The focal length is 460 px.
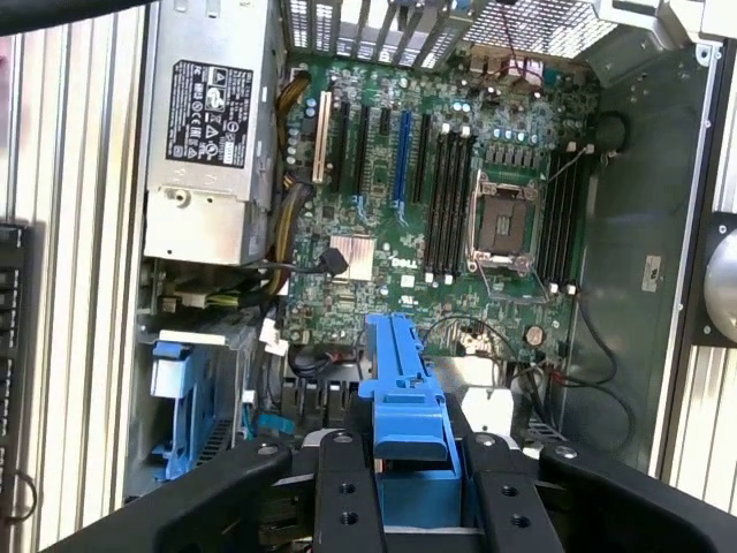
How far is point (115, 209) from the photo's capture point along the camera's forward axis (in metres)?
0.454

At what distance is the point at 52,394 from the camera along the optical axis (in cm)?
46.1

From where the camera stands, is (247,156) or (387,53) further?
(387,53)

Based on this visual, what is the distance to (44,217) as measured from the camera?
0.446 metres

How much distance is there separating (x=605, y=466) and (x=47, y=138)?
535 mm

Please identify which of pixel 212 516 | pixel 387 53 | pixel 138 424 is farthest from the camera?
pixel 387 53

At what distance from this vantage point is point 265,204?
0.394 m

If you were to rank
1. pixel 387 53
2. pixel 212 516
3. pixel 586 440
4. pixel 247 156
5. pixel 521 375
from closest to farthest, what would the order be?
pixel 212 516, pixel 247 156, pixel 387 53, pixel 586 440, pixel 521 375

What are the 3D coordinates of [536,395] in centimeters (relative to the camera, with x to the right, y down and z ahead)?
(18.8, 12.8, 50.6)

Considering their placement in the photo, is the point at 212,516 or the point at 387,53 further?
the point at 387,53

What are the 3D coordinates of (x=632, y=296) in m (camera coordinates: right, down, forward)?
(0.240, 0.014, 0.407)

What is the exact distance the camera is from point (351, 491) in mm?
87

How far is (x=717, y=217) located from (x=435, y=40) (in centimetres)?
40.6

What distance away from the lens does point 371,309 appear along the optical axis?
47.3 cm

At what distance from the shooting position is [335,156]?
45.1 cm

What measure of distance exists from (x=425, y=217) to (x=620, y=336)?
218mm

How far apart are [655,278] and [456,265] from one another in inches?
7.05

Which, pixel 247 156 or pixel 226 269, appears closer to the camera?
pixel 247 156

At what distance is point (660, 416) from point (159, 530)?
39.1 centimetres

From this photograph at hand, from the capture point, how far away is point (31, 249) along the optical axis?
444 millimetres

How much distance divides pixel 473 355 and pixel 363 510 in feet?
1.408

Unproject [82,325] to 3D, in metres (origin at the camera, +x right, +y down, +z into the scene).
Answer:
(-0.292, 0.045, 0.459)

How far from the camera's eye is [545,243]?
0.487 metres
